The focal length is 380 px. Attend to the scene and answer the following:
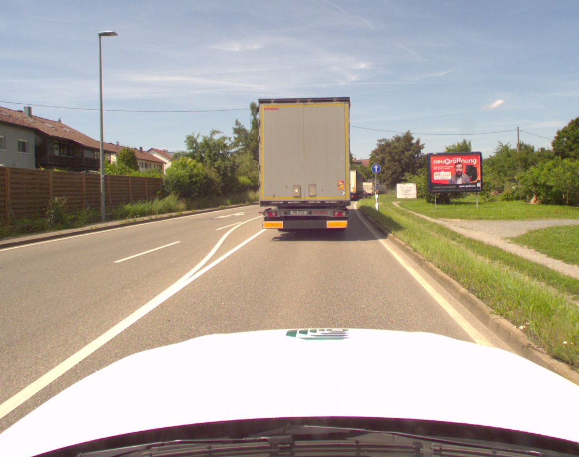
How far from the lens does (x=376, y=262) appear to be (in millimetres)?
7624

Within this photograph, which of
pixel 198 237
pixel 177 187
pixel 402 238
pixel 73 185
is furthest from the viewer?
pixel 177 187

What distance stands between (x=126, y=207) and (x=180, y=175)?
6257 mm

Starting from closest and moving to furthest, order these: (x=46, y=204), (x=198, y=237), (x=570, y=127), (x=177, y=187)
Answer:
(x=198, y=237)
(x=46, y=204)
(x=177, y=187)
(x=570, y=127)

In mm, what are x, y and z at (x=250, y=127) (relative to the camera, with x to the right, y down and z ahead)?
(-5582, -14791, 55564)

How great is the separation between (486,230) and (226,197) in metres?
21.9

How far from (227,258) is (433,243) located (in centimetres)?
445

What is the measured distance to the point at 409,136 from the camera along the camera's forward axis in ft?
159

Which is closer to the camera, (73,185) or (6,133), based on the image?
(73,185)

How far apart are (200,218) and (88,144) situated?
3264cm

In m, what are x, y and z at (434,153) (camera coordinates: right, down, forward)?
(10.43, -5.24, 26.51)

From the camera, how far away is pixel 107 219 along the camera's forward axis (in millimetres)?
17475

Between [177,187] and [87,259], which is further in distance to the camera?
[177,187]

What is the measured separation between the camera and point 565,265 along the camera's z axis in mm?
8722

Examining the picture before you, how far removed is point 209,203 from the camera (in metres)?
28.5

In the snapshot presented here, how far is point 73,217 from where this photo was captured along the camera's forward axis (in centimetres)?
1557

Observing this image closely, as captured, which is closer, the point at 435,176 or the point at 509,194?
the point at 435,176

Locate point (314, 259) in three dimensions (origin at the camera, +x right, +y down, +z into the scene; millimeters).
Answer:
(529, 602, 8056)

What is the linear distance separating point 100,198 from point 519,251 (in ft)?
51.9

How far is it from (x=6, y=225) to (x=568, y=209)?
29155 millimetres

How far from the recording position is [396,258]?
26.3 ft

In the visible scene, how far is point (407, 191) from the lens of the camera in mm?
45264

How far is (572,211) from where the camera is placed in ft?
74.0
